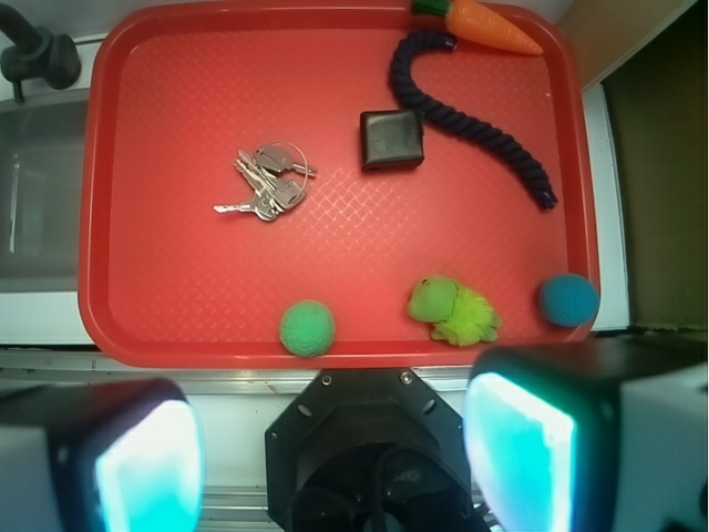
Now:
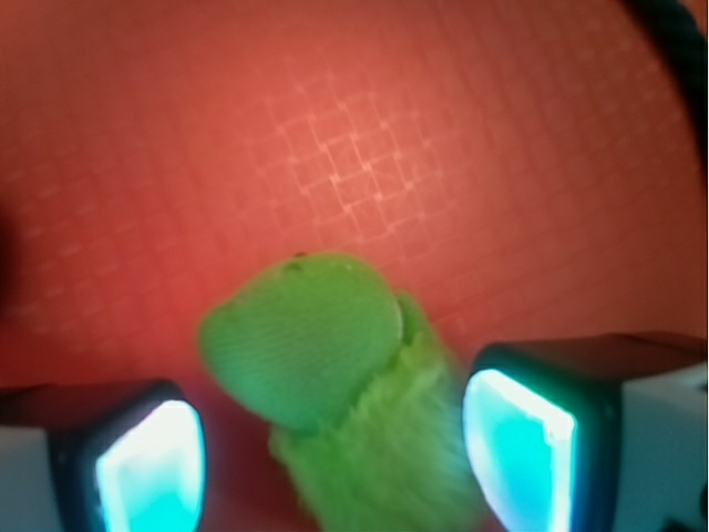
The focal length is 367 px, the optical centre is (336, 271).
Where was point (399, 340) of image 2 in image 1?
[455, 290]
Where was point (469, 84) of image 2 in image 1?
[439, 209]
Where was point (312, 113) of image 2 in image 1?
[399, 240]
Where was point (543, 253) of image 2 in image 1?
[483, 248]
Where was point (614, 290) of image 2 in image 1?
[512, 249]
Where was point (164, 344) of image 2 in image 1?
[388, 324]
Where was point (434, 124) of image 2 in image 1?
[434, 226]
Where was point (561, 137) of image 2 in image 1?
[473, 211]
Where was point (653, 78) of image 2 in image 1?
[497, 171]
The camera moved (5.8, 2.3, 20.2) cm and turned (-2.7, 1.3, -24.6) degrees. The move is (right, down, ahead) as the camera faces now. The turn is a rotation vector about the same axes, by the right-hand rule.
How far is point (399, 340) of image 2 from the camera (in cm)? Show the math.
Match in image 1: (455, 290)
Lens distortion: small
Without the rotation = (455, 290) rotated by (2.7, -1.3, 24.6) degrees = (431, 319)
Disparity in x = 431 - 399 = 32 px
Pixels from centre = 431 - 336 = 95 px
Depth = (focal length * move right - pixels from centre * move ahead) / disparity = (367 * 5.8 - 95 * 20.2) / 32 = (2128.6 - 1919) / 32 = 209.6 / 32 = 6.5 cm
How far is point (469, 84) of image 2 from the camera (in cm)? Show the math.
Match in image 1: (439, 209)
Lens distortion: small
Without the rotation = (439, 209) rotated by (2.7, -1.3, 24.6) degrees = (451, 239)
Disparity in y = 239 - 84 = 155 px
Pixels from centre = 239 - 271 = -32 px
Depth = (focal length * move down - pixels from centre * move ahead) / disparity = (367 * 2.3 - (-32) * 20.2) / 155 = (844.1 - (-646.4)) / 155 = 1490.5 / 155 = 9.6 cm
